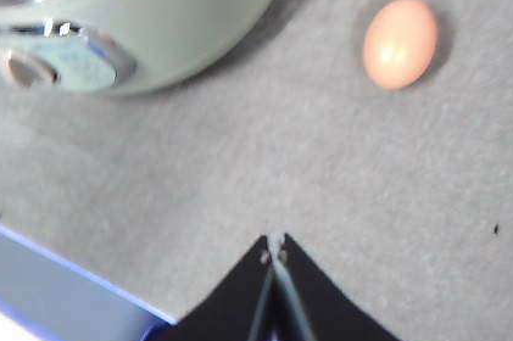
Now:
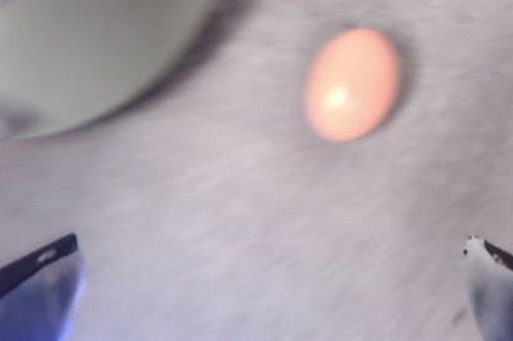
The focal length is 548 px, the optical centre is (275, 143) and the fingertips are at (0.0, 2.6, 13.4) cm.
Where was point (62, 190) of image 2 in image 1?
[153, 140]
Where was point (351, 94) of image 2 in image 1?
[400, 51]
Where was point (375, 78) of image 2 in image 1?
[420, 39]
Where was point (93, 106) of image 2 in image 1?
[182, 63]
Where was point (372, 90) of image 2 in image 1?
[418, 48]
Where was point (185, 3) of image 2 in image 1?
out of view
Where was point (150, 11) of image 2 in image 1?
out of view
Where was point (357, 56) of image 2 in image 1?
[405, 19]
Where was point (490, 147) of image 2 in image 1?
out of view
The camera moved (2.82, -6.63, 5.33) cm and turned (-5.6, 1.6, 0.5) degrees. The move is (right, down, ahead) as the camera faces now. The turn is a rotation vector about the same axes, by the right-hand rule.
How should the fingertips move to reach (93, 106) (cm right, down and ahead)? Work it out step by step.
Match in image 1: (182, 63)
Lens distortion: small
Corrected for the turn = (182, 63) rotated by (5.6, -1.6, -0.5) degrees = (163, 8)
Disparity in y = 8 - 106 = -98 px
Pixels from centre = 8 - 143 = -135 px
Depth = (focal length * move down - pixels from centre * move ahead) / disparity = (548 * (-6.63) - (-135) * 5.33) / (-98) = (-3633.24 - (-719.55)) / (-98) = -2913.69 / (-98) = 29.7 cm
Right of the camera = (x - centre x) * depth / focal length = (93 - 275) * 29.7 / 548 = -9.9 cm
Down from the camera = (y - centre y) * depth / focal length = (106 - 143) * 29.7 / 548 = -2.0 cm
From the fingertips = (right, down, depth) - fingertips = (-9.9, -2.0, 29.7) - (0.0, 2.6, 13.4) = (-9.9, -4.6, 16.3) cm
Between the fingers? no
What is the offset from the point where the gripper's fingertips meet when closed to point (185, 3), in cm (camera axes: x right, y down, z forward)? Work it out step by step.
Match in image 1: out of view, so can't triangulate
Depth by eye: about 28.8 cm
Right of the camera = (x - centre x) * depth / focal length = (185 - 275) * 28.8 / 548 = -4.7 cm
Down from the camera = (y - centre y) * depth / focal length = (3 - 143) * 28.8 / 548 = -7.4 cm
From the fingertips = (right, down, depth) - fingertips = (-4.7, -7.4, 28.8) - (0.0, 2.6, 13.4) = (-4.7, -10.0, 15.4) cm
Between the fingers? no
